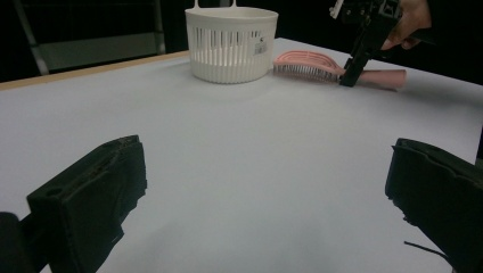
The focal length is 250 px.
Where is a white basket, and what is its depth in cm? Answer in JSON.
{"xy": [230, 31], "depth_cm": 35.6}
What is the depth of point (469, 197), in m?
0.065
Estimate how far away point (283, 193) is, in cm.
21.1
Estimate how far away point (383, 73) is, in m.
0.420
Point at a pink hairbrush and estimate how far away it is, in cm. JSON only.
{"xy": [299, 64], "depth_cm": 44.9}
